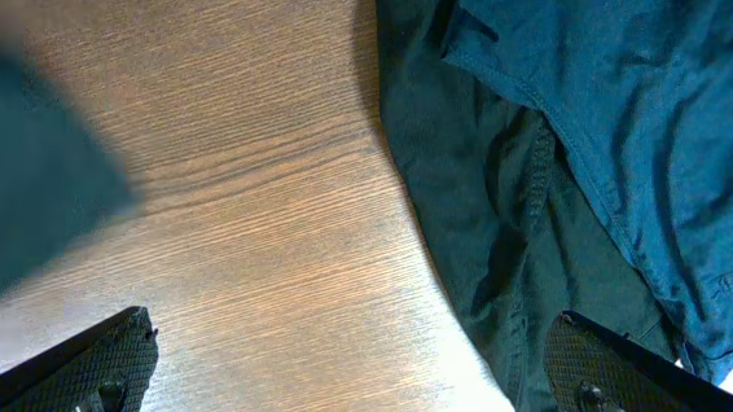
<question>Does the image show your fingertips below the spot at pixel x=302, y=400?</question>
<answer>no</answer>
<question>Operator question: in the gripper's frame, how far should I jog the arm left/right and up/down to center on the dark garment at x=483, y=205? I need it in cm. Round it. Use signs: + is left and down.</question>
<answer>-8, 5</answer>
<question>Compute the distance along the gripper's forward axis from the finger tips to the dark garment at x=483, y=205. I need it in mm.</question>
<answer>154</answer>
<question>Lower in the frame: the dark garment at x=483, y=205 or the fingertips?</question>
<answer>the fingertips</answer>
